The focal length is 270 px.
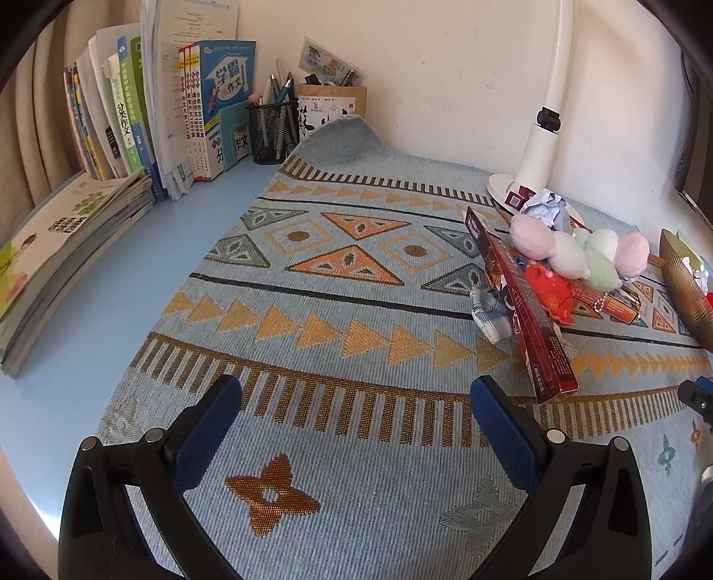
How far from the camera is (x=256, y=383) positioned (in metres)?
0.138

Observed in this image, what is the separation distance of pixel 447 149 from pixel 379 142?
11.6 cm

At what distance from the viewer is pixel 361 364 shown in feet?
0.491

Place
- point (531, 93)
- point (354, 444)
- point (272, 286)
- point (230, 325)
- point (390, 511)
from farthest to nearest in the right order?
point (531, 93) > point (272, 286) > point (230, 325) > point (354, 444) > point (390, 511)

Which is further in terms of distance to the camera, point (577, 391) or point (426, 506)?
point (577, 391)

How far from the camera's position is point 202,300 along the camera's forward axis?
0.578 ft

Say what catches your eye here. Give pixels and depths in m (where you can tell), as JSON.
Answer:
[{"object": "red plush", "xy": [550, 290], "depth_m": 0.166}, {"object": "white lamp", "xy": [541, 134], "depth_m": 0.257}, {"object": "mesh pen cup", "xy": [272, 131]}, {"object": "pastel plush skewer", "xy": [575, 256], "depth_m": 0.161}, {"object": "wooden holder", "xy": [332, 109], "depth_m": 0.292}]

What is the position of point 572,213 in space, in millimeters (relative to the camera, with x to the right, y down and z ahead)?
(320, -124, 293)

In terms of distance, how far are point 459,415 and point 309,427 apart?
3.06 inches

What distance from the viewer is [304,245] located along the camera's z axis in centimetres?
22.2

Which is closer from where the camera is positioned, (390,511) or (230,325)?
(390,511)

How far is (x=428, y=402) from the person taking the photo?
0.134 meters

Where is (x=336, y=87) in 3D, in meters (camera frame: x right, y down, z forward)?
(-0.021, -0.265, 0.272)

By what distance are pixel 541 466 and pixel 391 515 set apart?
75 mm

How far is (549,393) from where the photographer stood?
0.339ft

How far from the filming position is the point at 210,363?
5.61 inches

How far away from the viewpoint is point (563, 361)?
4.27 inches

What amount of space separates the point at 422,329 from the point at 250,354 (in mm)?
106
